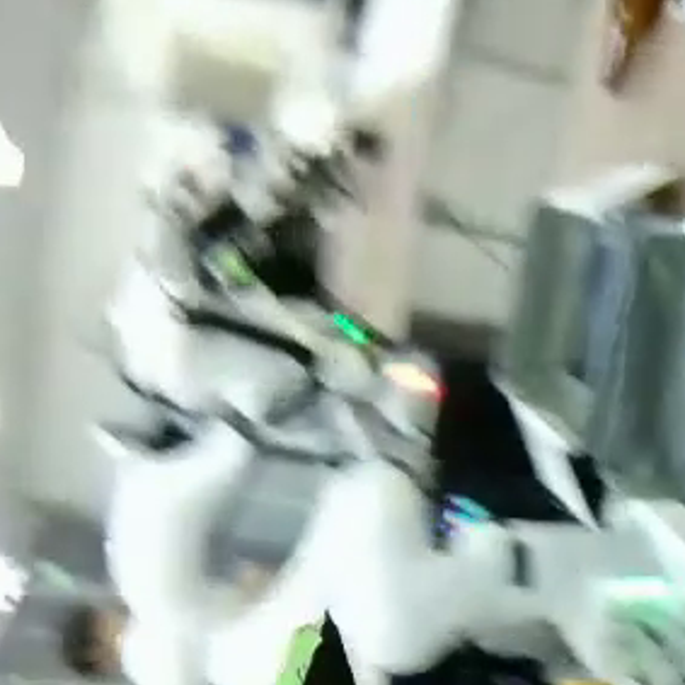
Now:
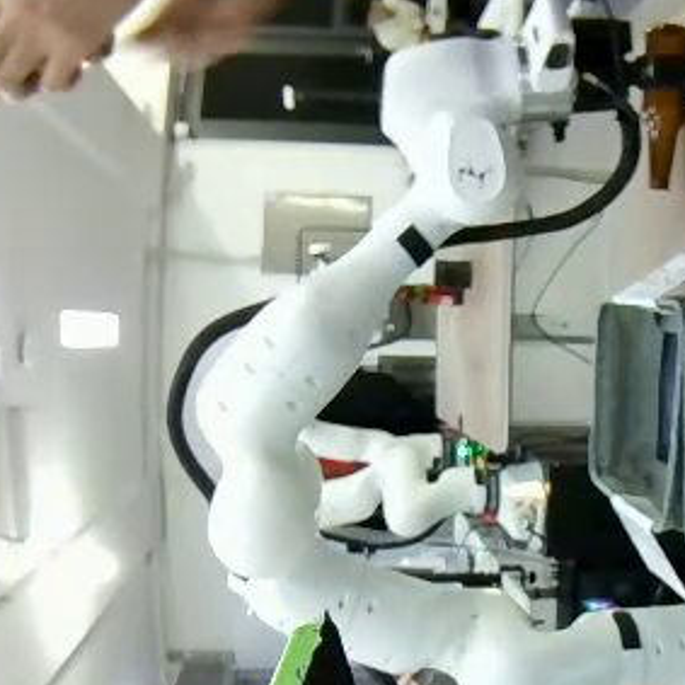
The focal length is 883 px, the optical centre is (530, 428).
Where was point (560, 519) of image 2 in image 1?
[453, 420]
